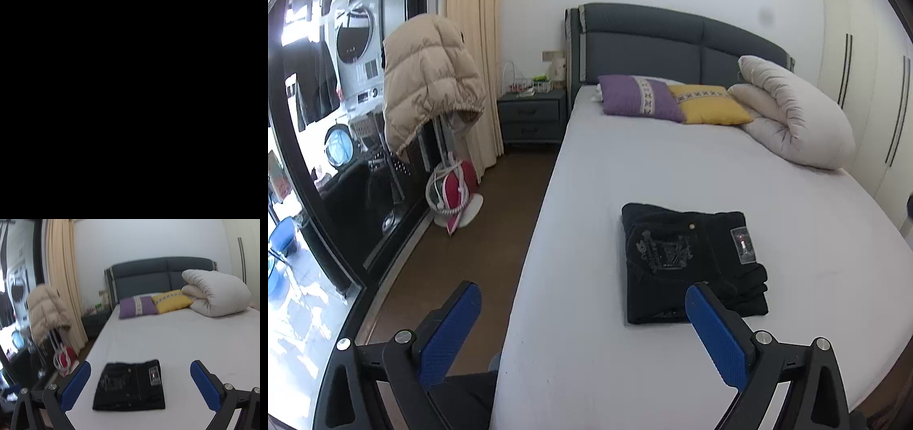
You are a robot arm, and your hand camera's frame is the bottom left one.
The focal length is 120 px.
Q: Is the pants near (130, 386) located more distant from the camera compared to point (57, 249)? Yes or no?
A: no
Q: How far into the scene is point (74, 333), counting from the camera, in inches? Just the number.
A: 67.3
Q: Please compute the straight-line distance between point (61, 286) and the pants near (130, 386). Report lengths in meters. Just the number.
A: 1.624
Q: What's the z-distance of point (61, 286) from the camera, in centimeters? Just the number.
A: 147.1
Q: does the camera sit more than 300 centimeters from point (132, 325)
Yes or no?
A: no
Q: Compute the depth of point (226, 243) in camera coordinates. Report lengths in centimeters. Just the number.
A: 154.2
